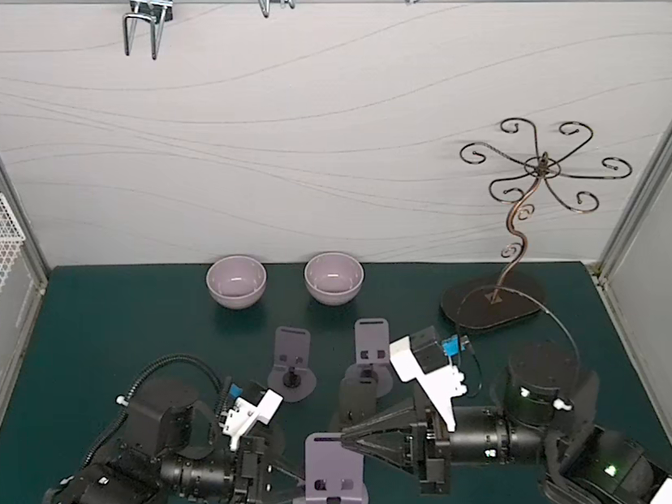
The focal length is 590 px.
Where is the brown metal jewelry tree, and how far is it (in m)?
(473, 304), 1.169 m
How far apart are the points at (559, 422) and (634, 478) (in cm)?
7.7
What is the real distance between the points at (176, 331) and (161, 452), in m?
0.690
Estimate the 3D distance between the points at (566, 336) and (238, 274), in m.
0.794
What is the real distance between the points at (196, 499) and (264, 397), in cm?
14.0
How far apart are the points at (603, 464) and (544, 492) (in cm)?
5.5
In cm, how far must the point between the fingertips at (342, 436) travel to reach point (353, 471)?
4.2
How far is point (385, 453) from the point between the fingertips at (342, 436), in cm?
4.5
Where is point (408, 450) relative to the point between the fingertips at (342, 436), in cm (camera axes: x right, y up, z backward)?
6.3, -1.1, 1.7
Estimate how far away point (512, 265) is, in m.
1.105
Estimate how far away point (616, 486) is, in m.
0.494
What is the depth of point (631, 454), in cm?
51.4
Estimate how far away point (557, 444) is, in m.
0.506
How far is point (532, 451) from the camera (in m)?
0.547
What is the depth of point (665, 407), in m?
1.092
